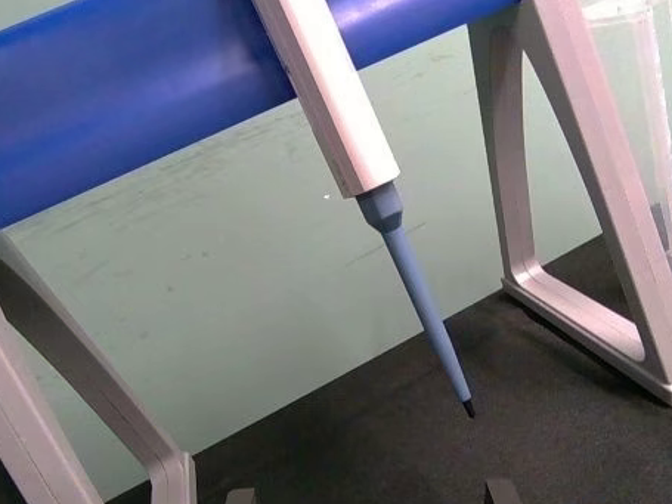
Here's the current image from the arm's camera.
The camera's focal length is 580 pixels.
Relative to the camera, pixel (x=582, y=309) sits at a depth of 362 millimeters.
Relative to the camera, pixel (x=387, y=215) sits at a depth of 234 millimeters.
Relative to the camera, pixel (x=237, y=481) sits at a depth of 369 millimeters.
Relative to the camera, pixel (x=87, y=62) sits at a depth of 235 millimeters.
Relative to the camera, pixel (x=107, y=237) sits at a depth of 662 millimeters.
